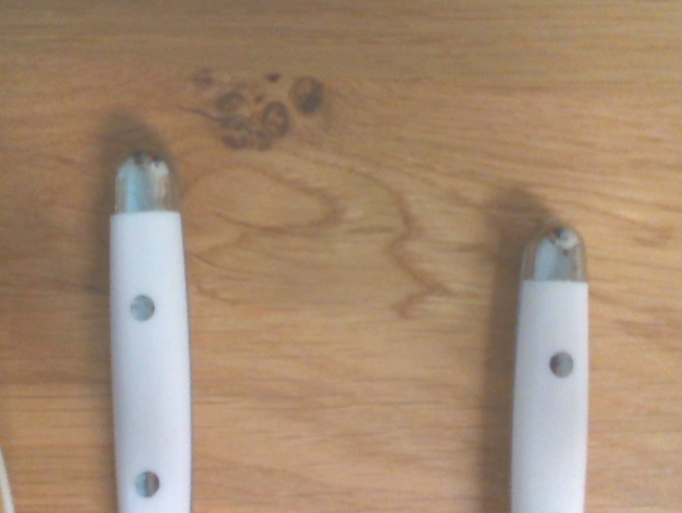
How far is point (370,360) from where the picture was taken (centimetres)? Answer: 19.0 centimetres
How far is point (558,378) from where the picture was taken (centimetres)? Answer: 17.9 centimetres
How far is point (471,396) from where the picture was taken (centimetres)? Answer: 19.1 centimetres
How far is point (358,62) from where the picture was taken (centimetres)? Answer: 19.0 centimetres
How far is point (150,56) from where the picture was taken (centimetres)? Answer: 18.8 centimetres
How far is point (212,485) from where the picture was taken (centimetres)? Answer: 18.8 centimetres
